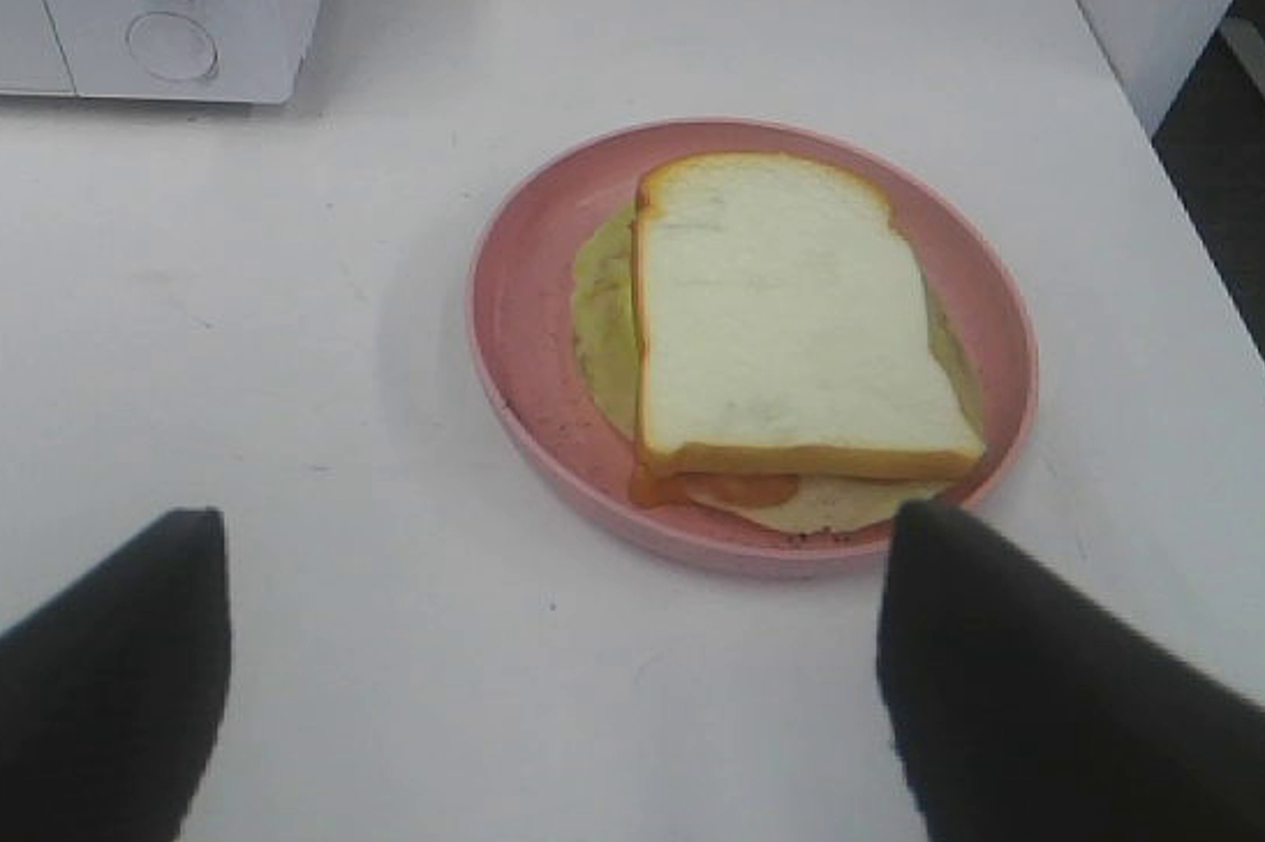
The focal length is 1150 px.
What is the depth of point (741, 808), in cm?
34.5
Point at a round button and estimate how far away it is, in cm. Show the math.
Location: (169, 45)
Edge pixels: (128, 46), (213, 46)
Size in pixels = 213 - 128 = 85 px
Real size ~ 3.6 cm
Depth = focal length * real size / size in pixels = 1150 * 3.6 / 85 = 48.7 cm
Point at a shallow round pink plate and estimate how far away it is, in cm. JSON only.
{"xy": [523, 262], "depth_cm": 46.4}
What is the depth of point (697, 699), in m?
0.365
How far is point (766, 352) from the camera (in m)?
0.387
